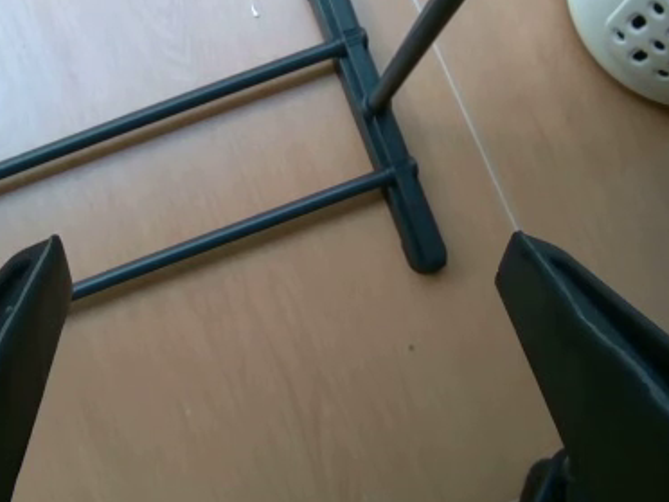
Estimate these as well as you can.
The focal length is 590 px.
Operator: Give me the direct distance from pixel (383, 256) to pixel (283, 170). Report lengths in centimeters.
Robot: My estimate is 15.6cm.
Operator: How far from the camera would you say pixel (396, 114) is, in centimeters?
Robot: Maybe 72.6cm.
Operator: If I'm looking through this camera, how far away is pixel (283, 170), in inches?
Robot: Roughly 27.4in from the viewpoint.
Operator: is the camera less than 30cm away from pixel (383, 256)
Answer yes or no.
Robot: no
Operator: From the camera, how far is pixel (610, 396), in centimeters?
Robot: Maybe 15.8cm.
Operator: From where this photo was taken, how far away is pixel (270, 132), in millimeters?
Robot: Looks like 699mm.
